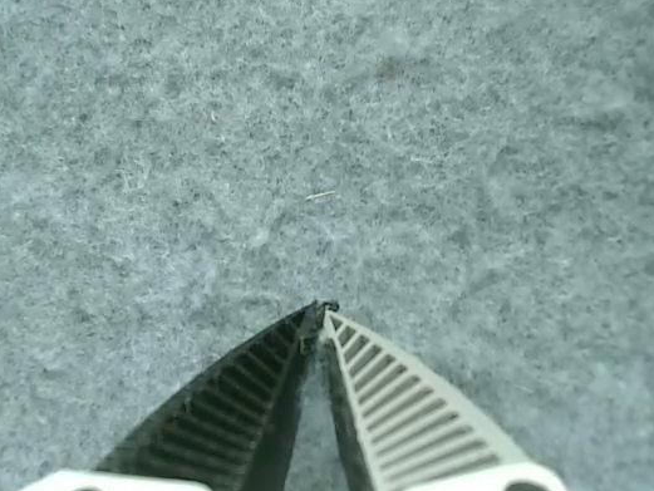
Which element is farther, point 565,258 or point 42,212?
point 42,212

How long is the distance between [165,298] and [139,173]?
34 mm

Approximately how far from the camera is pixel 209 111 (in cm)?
14.9

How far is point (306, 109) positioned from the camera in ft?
0.472

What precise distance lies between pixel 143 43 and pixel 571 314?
0.425 ft

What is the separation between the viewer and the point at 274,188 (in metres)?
0.144

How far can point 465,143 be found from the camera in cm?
13.6

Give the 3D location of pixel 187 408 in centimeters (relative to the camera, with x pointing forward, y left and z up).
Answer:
(9.5, 2.3, -2.7)

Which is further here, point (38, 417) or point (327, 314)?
point (38, 417)

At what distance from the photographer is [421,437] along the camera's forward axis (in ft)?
0.291

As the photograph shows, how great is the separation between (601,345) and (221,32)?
0.399ft

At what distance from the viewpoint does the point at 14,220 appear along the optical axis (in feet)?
0.513

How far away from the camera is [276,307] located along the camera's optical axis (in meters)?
0.141

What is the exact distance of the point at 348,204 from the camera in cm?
14.0

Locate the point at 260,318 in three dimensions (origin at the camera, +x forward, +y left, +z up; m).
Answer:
(0.141, 0.017, -0.018)

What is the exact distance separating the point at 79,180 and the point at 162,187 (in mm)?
24

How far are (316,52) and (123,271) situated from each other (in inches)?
2.99

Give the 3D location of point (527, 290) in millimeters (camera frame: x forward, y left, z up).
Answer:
(131, -46, -10)

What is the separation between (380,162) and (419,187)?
0.011 m

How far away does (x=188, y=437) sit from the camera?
89 mm

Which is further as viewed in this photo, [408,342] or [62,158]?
[62,158]
